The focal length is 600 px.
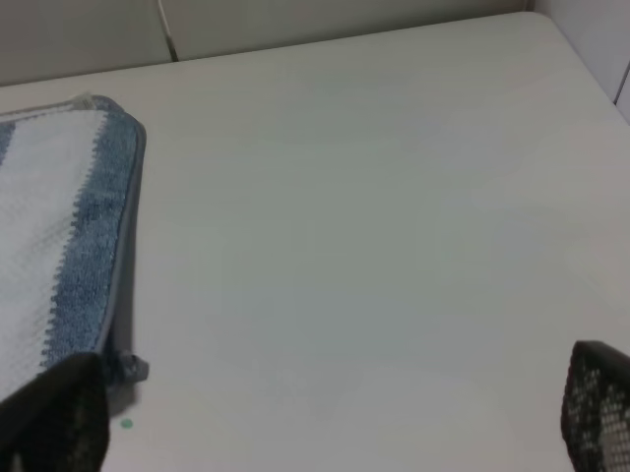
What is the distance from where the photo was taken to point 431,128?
559 millimetres

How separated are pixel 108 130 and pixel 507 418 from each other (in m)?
0.421

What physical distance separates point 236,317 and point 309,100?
0.257 metres

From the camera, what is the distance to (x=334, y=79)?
0.618 m

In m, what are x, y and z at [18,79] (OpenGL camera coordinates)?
(-0.320, 0.169, -0.648)

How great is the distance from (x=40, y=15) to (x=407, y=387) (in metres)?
0.505

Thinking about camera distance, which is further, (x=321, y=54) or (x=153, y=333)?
(x=321, y=54)

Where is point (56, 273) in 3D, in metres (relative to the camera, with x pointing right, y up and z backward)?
(-0.194, -0.027, -0.451)

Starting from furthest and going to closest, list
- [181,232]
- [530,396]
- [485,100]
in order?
[485,100], [181,232], [530,396]

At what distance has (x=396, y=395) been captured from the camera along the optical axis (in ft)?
1.280

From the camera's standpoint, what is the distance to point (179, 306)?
1.467 ft

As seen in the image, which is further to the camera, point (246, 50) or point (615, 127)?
point (246, 50)

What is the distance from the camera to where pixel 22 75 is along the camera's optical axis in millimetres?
645

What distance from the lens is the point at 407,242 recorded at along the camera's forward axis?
1.551ft

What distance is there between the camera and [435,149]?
1.769 ft

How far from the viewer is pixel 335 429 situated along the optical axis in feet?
1.241

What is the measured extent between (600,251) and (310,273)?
0.718ft

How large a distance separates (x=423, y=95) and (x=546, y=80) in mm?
122

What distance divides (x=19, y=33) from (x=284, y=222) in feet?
1.164

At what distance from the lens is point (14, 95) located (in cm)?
63.6

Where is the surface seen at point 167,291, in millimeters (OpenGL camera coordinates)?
(-113, -41, -456)

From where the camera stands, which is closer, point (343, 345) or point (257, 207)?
point (343, 345)

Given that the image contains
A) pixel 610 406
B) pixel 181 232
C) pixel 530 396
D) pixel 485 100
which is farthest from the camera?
pixel 485 100
